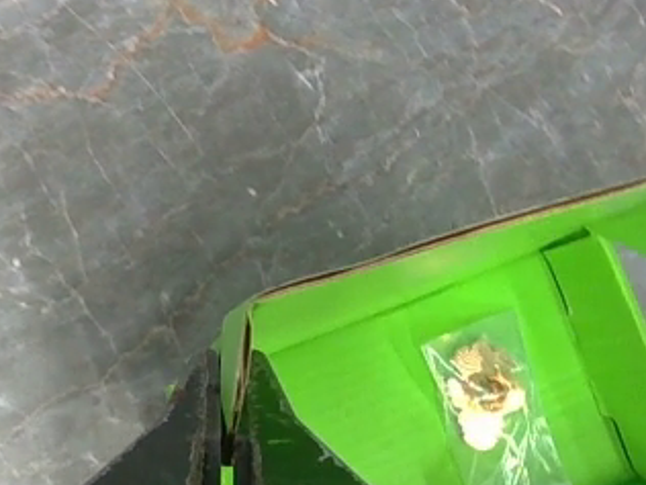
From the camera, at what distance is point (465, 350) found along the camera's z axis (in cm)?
24.2

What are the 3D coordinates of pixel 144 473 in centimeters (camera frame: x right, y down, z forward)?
(-2.0, 2.6, 8.9)

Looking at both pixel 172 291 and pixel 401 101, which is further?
pixel 401 101

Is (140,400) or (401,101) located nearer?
(140,400)

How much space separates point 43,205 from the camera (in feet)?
0.699

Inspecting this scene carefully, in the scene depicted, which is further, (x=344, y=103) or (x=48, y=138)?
(x=344, y=103)

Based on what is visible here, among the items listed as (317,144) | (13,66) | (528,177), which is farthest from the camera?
(528,177)

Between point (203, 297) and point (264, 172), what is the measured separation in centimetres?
4.1

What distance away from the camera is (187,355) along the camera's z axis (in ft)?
0.728

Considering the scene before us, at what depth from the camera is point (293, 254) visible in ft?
0.770

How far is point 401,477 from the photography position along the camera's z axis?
0.232m

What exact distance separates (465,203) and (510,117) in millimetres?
32

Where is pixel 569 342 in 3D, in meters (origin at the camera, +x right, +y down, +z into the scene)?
(0.075, 0.031, 0.254)

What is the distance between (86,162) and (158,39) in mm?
41

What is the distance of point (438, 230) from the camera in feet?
0.823

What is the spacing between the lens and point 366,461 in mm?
230

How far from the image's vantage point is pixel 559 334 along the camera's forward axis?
9.98 inches

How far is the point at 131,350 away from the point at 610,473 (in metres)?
0.150

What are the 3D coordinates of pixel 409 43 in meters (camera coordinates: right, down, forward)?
(0.026, -0.061, 0.253)

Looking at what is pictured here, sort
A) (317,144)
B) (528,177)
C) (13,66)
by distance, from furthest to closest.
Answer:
1. (528,177)
2. (317,144)
3. (13,66)

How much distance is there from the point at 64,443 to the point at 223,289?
0.061 meters

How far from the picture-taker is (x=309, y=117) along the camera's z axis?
0.789ft

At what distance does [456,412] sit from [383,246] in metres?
0.053
